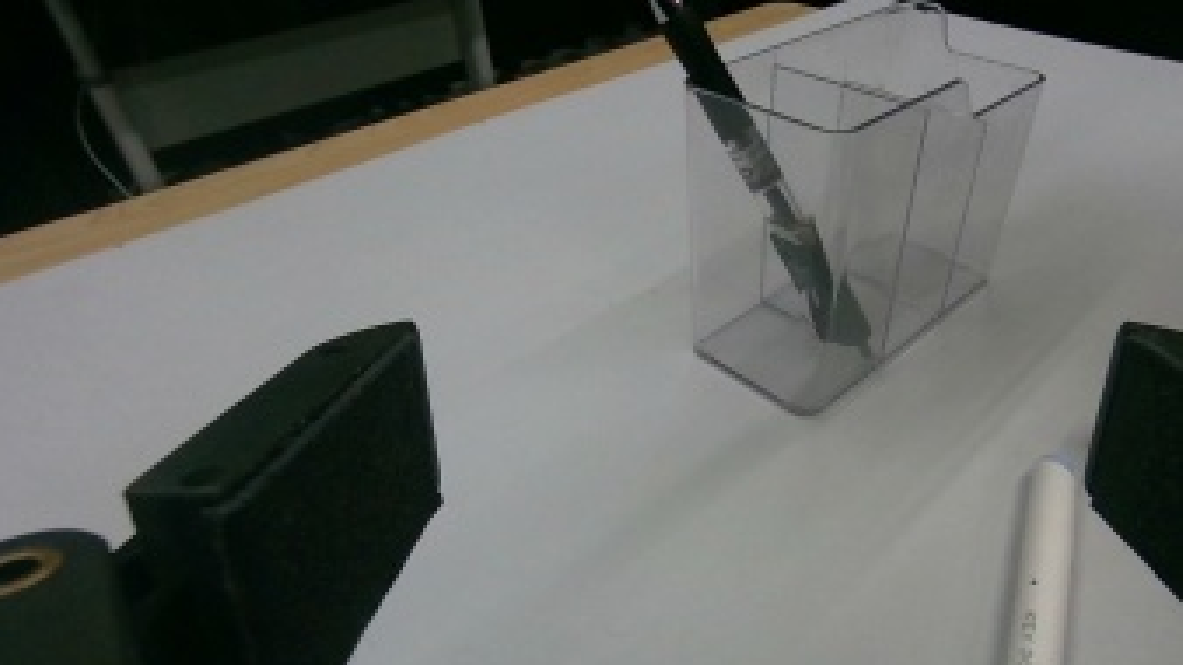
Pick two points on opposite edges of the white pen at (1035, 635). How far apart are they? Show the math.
Real span ≈ 1.4 cm
Edges: (1009, 634), (1065, 638)
Span in the image = sqrt((1065 - 1009)^2 + (638 - 634)^2) = 56 px
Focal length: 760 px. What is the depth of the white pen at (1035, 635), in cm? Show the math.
Distance = focal length * real span / span in the image = 760 * 1.4 / 56 = 19.0 cm
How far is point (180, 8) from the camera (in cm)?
159.5
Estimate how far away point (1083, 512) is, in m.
0.231
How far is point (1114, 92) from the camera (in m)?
0.495
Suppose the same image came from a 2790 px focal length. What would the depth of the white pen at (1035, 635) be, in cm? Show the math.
Distance = focal length * real span / span in the image = 2790 * 1.4 / 56 = 69.7 cm
